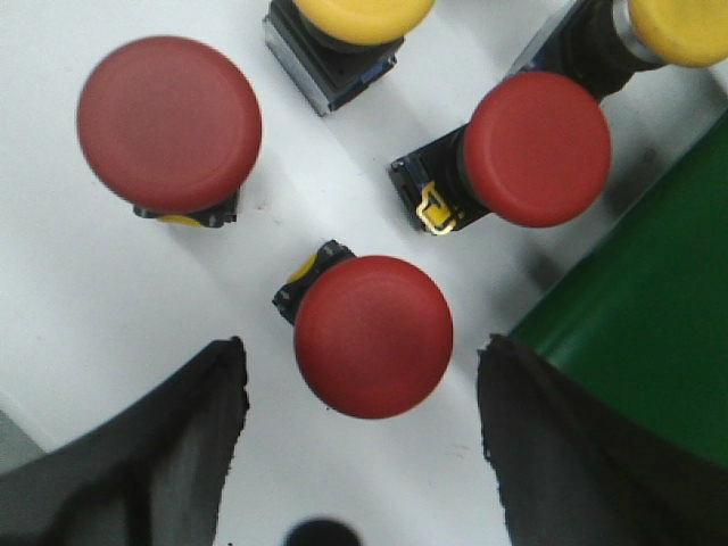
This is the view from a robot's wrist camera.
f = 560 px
<question>Which is the more faraway one, the surface at (x=150, y=443) or the red button at (x=373, y=334)?</question>
<answer>The red button at (x=373, y=334)</answer>
<question>Measure how far the red button at (x=373, y=334) and the surface at (x=199, y=112) are from each other. Use centimeters. Roughly is fine.</question>
<answer>About 6 cm</answer>
<question>I want to know how far the surface at (x=7, y=159) is from the camera. Use centimeters. Roughly is fine.</question>
<answer>About 18 cm</answer>
<question>Give me the depth of the surface at (x=179, y=519). Use centimeters. Roughly is fine.</question>
<answer>About 8 cm</answer>
